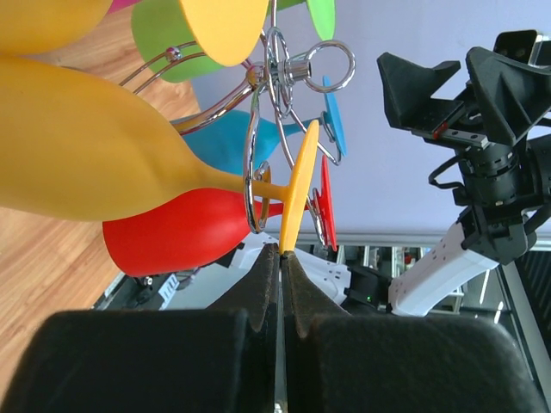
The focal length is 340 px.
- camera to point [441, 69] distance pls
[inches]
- Depth: 14 inches.
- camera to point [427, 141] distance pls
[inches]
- Depth: 14 inches.
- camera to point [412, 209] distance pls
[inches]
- Depth: 31 inches.
